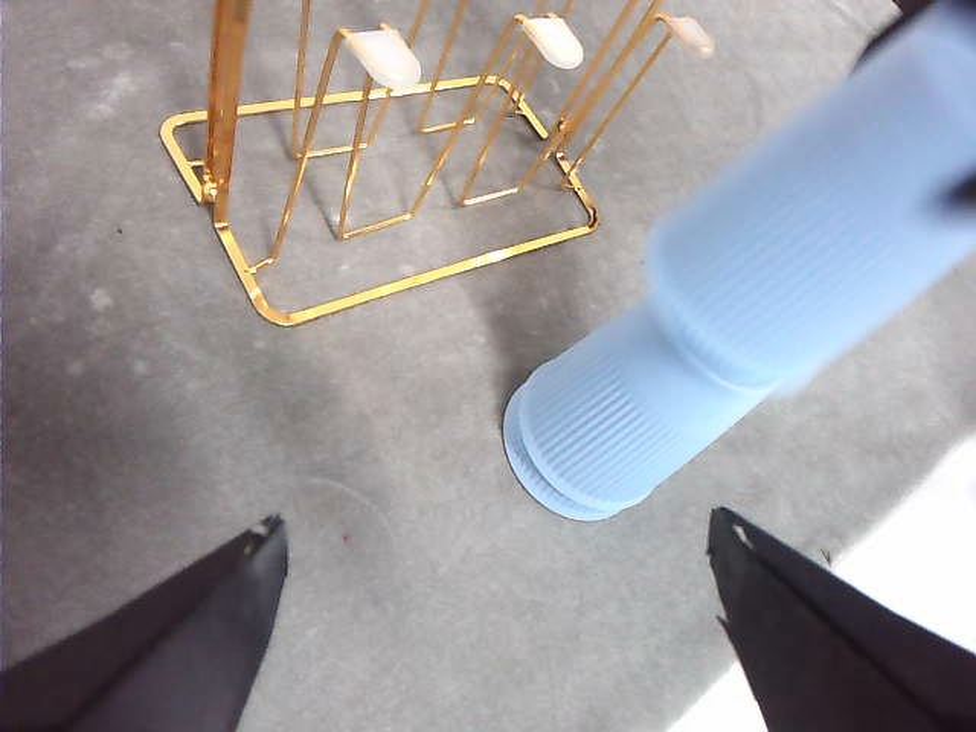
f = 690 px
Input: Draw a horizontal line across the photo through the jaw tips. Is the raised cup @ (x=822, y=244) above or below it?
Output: The raised cup @ (x=822, y=244) appears above the jaw tips in the photo.
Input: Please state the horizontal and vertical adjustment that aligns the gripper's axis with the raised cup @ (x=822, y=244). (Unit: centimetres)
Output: To line the gripper up with the raised cup @ (x=822, y=244) in its own frame, it should move 9.4 centimetres to the right and 3.3 centimetres up.
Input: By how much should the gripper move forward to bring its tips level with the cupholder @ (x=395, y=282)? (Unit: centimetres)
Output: The cupholder @ (x=395, y=282) is 25.6 centimetres ahead.
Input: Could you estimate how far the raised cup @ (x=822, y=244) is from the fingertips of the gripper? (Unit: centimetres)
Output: The fingertips are 14.0 centimetres from the raised cup @ (x=822, y=244).
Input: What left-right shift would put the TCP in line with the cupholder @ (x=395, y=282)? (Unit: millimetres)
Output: Roughly 56 millimetres to the left for the cupholder @ (x=395, y=282).
